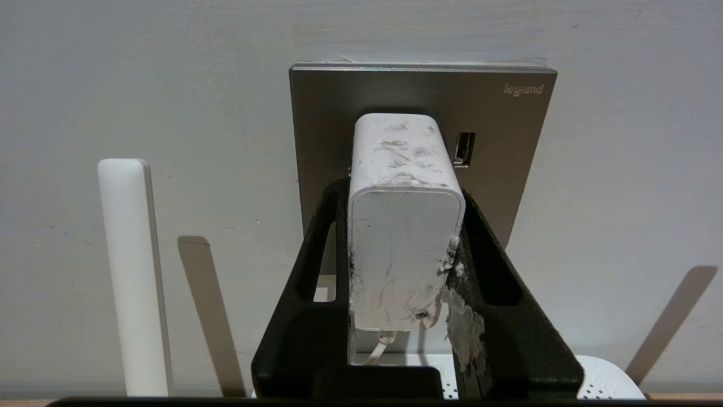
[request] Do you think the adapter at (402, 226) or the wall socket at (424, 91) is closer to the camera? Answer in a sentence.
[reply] The adapter is in front.
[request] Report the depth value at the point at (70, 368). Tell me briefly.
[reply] 22.0 centimetres from the camera.
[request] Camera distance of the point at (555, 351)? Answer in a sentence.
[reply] I'd say 7.0 centimetres.
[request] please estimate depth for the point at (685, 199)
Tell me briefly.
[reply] Approximately 15.7 centimetres.
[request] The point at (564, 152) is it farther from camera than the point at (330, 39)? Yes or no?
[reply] Yes
